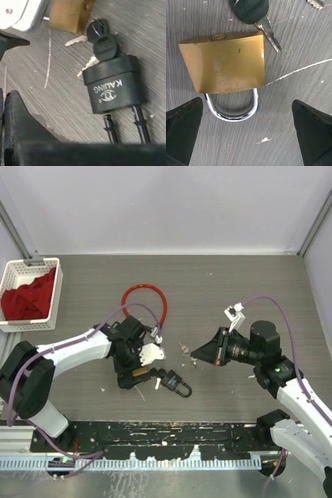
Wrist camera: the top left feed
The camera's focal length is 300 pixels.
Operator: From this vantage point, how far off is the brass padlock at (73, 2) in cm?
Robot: 35.3
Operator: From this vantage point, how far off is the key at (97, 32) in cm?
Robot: 33.9
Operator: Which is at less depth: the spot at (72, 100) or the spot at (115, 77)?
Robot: spot at (115, 77)
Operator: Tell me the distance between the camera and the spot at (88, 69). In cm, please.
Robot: 31.8
